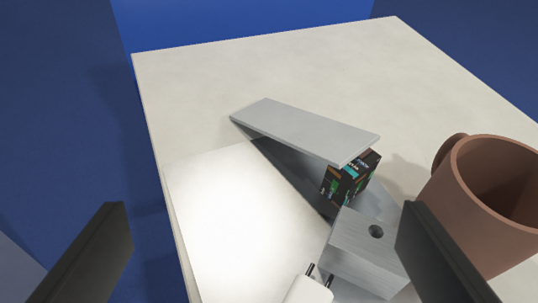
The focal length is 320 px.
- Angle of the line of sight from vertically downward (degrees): 41°
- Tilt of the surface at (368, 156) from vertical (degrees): 90°
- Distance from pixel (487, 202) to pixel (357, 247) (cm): 16.8 cm
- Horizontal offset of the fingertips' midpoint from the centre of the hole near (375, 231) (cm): 13.2 cm
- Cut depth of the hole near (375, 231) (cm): 1.4 cm
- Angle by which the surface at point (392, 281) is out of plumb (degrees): 0°
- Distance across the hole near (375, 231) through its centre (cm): 1.3 cm
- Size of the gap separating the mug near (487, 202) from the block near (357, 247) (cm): 1.9 cm
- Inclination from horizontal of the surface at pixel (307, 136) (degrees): 21°
